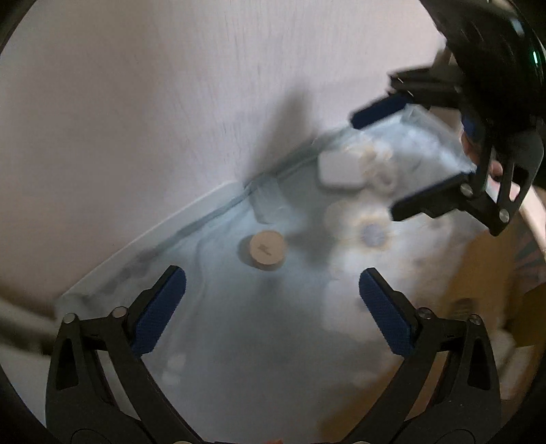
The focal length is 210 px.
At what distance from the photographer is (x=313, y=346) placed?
0.179m

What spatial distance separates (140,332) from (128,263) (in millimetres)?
171

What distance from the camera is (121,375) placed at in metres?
0.037

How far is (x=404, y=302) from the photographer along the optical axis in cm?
7.4

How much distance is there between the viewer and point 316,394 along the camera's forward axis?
15.3 cm

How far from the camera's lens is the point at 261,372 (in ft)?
0.549

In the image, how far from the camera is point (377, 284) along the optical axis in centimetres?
9.0

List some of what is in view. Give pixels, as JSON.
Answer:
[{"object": "bag", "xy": [268, 200]}, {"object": "white wall", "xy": [137, 120]}]

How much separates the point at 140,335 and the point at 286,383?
0.527ft

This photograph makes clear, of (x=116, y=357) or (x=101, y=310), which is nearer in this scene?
(x=116, y=357)

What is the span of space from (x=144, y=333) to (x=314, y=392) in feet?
0.571

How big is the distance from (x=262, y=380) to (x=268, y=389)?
1.1 centimetres

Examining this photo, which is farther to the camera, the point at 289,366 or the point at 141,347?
the point at 289,366

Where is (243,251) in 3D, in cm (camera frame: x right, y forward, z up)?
(-3.2, 22.6, -2.7)

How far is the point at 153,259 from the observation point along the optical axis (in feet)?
0.659

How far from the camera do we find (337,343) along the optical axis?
17.9cm

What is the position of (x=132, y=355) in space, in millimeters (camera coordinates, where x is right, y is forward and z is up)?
(-44, 46, -41)
